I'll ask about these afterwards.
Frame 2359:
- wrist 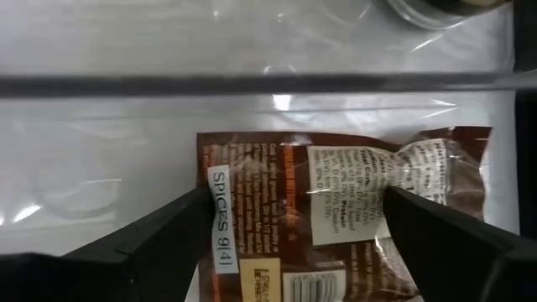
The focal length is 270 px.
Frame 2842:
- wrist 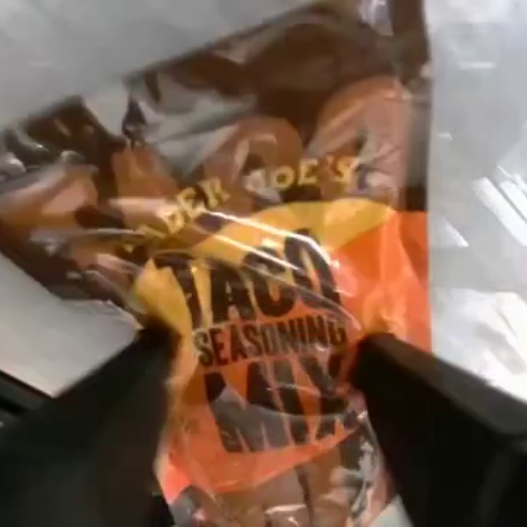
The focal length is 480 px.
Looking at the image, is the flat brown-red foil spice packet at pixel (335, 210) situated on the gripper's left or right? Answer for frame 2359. right
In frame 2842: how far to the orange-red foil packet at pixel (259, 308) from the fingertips 18mm
